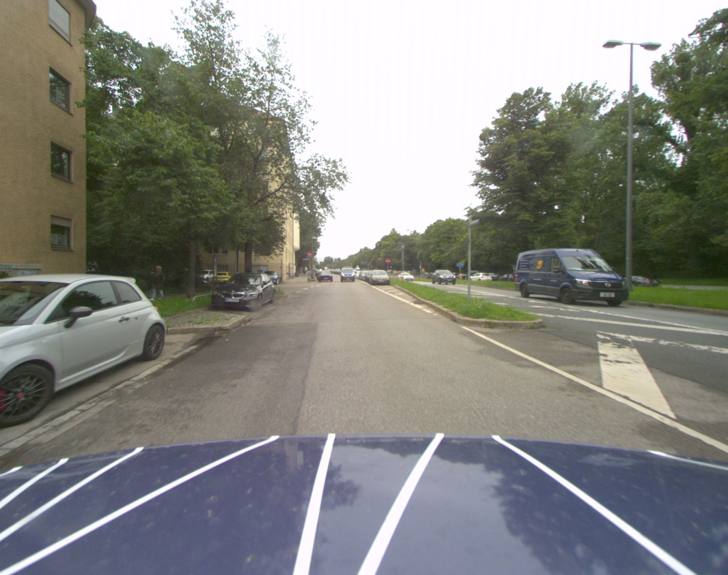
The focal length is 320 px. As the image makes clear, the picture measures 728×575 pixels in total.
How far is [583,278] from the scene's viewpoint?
14.5 metres

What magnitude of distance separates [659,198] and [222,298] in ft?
160

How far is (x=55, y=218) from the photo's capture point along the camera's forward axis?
10.9m

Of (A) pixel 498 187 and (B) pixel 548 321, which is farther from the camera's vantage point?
(A) pixel 498 187

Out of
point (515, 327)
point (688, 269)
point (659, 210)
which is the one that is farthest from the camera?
point (688, 269)

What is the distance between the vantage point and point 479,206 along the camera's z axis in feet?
103

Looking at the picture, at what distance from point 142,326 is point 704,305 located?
692 inches

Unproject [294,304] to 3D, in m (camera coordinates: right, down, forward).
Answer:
(-3.41, 0.80, 15.14)

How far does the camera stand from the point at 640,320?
10.4 meters

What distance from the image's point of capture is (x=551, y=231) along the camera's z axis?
25.8 meters

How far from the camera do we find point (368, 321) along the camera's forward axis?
981 cm

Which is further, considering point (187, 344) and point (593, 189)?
point (593, 189)

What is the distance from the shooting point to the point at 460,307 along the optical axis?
970 centimetres

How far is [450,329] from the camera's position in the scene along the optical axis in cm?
854

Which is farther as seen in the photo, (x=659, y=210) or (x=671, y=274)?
(x=671, y=274)

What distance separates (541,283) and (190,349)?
51.5 feet

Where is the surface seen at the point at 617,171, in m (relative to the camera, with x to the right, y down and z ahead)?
(30.91, -14.37, 42.47)

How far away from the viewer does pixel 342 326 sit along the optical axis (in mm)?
9241

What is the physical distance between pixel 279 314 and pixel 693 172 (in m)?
57.1

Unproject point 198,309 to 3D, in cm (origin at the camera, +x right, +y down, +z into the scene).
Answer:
(-622, 83, 1140)

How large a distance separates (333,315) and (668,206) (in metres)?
42.9

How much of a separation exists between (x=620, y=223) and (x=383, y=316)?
53.9 m

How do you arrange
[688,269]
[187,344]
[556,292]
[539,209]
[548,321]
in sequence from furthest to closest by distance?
[688,269] → [539,209] → [556,292] → [548,321] → [187,344]
